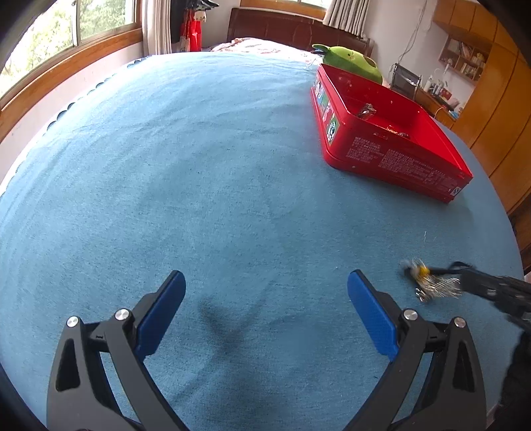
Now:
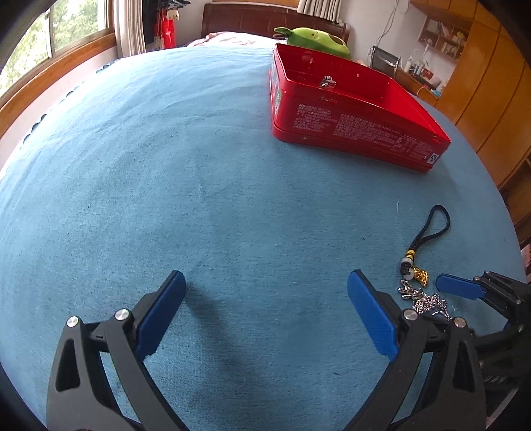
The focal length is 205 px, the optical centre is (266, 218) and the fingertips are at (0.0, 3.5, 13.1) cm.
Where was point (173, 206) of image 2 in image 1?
[242, 225]
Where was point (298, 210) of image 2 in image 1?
[352, 236]
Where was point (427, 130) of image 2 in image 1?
[455, 166]
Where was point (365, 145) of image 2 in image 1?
[402, 177]
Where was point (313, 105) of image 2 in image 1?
[367, 139]
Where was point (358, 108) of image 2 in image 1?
[403, 145]
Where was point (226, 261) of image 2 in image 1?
[295, 280]
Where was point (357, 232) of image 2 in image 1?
[395, 258]
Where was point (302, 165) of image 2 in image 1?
[352, 193]
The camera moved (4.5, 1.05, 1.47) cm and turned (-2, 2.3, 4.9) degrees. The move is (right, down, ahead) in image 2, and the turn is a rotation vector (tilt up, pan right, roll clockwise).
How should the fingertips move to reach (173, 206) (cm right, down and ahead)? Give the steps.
Same point in image 1: (242, 225)
Lens distortion: too large to triangulate
Depth by eye: about 14.3 cm
Right of the camera: about -7.0 cm
Down from the camera: about -0.9 cm
From the fingertips = (right, down, depth) - fingertips = (-7.0, -0.9, 14.3) - (0.0, 3.5, 13.1) = (-7.0, -4.4, 1.2) cm
Between the fingers? no
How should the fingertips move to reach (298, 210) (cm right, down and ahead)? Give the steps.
Same point in image 1: (352, 236)
Lens distortion: too large to triangulate
Depth by eye: about 15.9 cm
Right of the camera = (x - centre x) * depth / focal length = (298 - 266) * 15.9 / 205 = 2.5 cm
Down from the camera = (y - centre y) * depth / focal length = (210 - 218) * 15.9 / 205 = -0.6 cm
From the fingertips = (right, down, depth) - fingertips = (2.5, -0.6, 15.9) - (0.0, 3.5, 13.1) = (2.5, -4.1, 2.8) cm
Between the fingers? no
